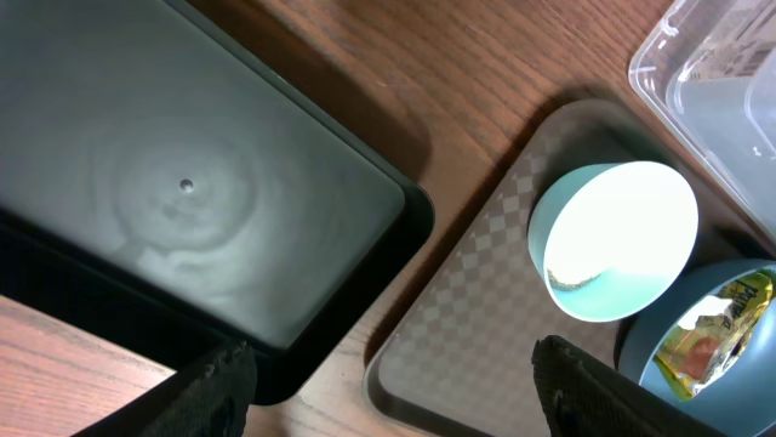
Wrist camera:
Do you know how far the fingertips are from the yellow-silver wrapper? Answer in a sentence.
Distance from the claw tips to the yellow-silver wrapper is estimated at 35.3 centimetres.
